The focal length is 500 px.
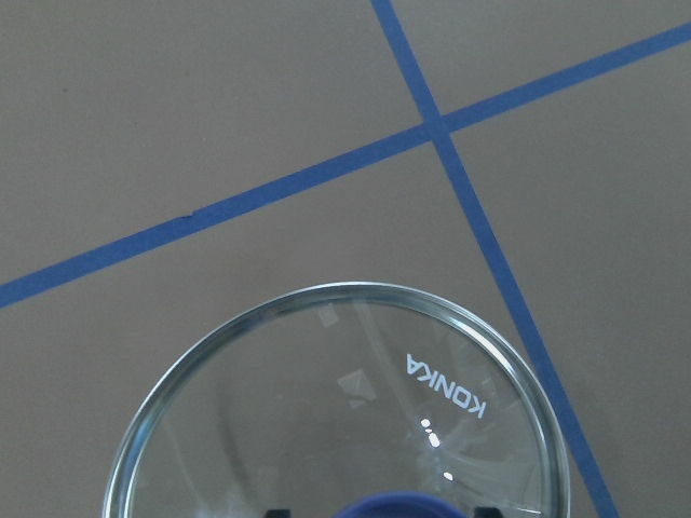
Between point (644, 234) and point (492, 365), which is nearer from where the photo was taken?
point (492, 365)

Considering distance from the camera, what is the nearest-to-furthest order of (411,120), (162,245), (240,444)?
(240,444)
(162,245)
(411,120)

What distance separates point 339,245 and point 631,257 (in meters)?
0.158

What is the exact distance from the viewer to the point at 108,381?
0.753ft

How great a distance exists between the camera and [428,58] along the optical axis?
0.265 meters

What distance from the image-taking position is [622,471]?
256 mm

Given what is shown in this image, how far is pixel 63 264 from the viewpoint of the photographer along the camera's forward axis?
23.2cm

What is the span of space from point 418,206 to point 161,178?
0.127 meters

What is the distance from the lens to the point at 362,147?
256 mm

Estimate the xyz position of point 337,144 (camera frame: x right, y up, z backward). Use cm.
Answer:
(-0.4, 5.9, -25.4)

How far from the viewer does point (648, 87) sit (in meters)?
0.281

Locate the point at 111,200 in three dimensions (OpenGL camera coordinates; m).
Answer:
(-0.111, 0.029, -0.237)

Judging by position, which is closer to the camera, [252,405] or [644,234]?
[252,405]

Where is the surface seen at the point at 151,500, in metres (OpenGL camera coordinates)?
(-0.078, -0.096, -0.201)

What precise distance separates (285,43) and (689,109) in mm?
229

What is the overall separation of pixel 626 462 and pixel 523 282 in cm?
10.7

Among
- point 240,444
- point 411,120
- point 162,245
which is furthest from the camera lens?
point 411,120

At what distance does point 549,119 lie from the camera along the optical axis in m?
0.271

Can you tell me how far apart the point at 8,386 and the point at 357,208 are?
18.0 centimetres

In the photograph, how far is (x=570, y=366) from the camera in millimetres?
258

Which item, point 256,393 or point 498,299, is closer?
point 256,393

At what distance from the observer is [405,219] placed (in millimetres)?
255

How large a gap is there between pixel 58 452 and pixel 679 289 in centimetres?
32.1
